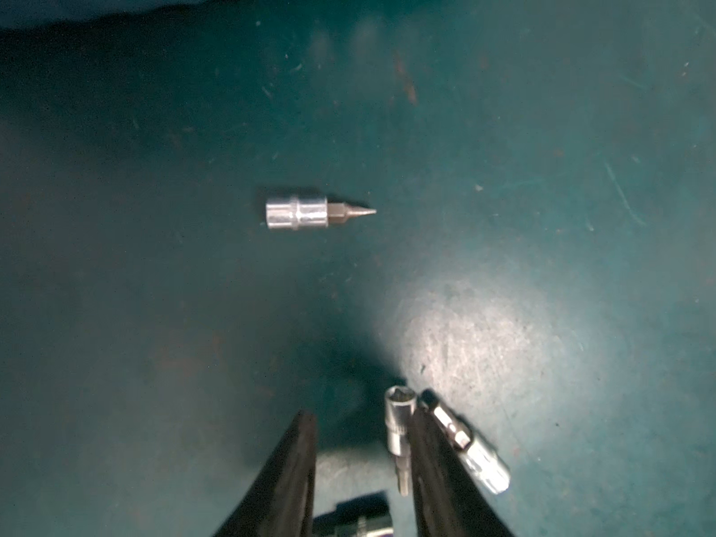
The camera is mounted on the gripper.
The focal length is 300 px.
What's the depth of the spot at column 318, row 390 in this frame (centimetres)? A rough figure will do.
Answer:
I'd estimate 10 cm.
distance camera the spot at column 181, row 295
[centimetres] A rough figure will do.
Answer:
10 cm or so.
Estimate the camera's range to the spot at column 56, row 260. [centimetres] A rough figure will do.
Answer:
9 cm or so.
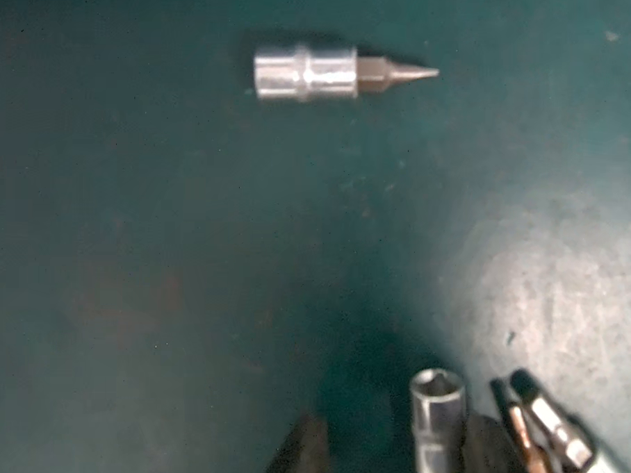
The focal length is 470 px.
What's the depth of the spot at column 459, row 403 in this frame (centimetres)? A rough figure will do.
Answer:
I'd estimate 9 cm.
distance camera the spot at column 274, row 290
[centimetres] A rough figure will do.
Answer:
10 cm or so.
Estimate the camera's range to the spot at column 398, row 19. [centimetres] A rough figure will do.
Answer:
9 cm or so.
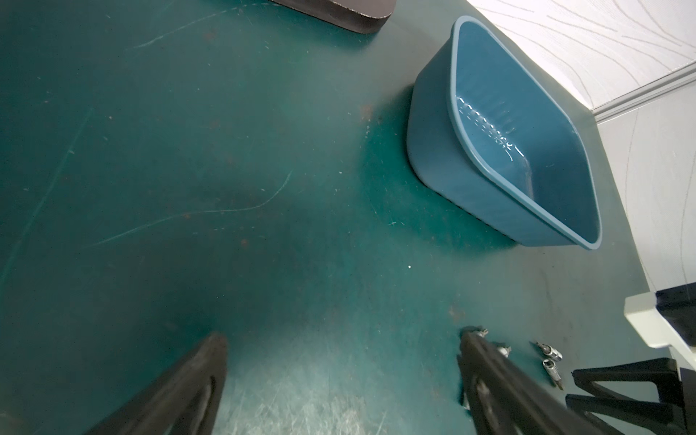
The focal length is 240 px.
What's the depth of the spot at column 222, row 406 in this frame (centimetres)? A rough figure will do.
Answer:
I'd estimate 12 cm.
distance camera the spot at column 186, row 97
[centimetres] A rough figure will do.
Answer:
15 cm or so.
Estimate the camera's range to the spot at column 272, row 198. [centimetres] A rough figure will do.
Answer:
16 cm or so.
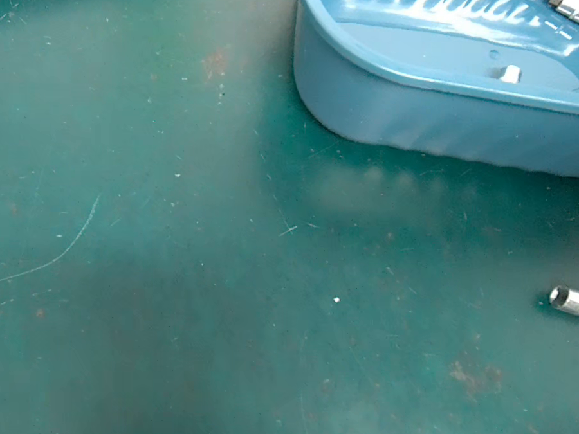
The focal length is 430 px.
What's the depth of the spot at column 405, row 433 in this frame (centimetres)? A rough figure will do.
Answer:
I'd estimate 18 cm.
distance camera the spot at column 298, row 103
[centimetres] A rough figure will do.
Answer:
23 cm or so.
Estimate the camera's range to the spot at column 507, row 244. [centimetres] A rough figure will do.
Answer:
22 cm or so.
